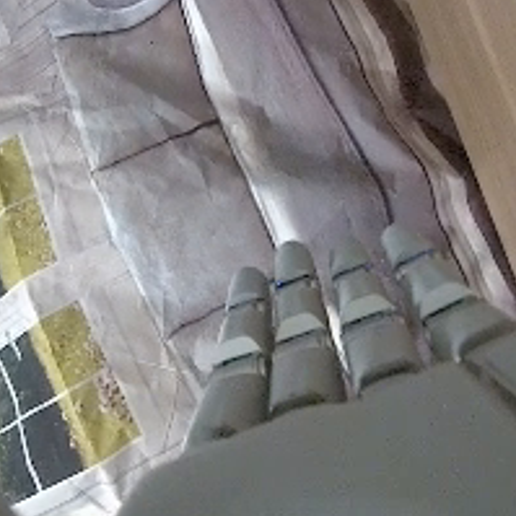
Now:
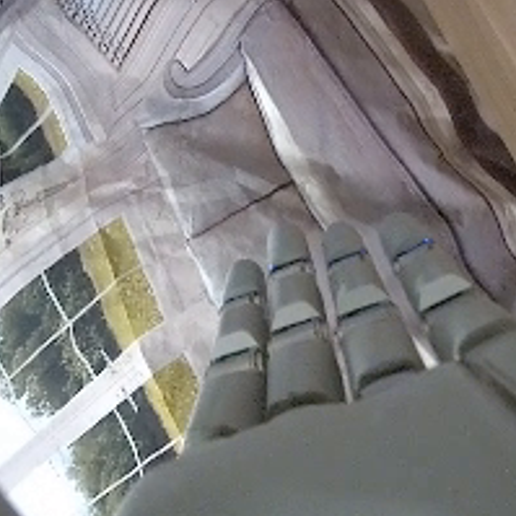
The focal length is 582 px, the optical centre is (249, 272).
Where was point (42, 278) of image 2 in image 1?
out of view
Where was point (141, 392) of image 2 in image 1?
[26, 338]
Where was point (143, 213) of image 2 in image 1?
[45, 135]
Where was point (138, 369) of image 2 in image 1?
[24, 312]
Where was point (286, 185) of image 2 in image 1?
[210, 123]
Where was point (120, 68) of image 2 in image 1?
out of view
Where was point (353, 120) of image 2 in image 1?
[291, 59]
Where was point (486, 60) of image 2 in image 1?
[441, 10]
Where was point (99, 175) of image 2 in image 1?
out of view
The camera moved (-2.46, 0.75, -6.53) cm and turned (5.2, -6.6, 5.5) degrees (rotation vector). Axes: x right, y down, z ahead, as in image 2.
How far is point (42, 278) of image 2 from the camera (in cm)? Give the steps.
In image 1: out of view, so can't triangulate
Depth ~ 75.0 cm
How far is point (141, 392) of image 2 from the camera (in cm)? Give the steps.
In image 1: (26, 338)
Lens distortion: small, but non-square pixels can throw off triangulation
Depth ~ 68.5 cm
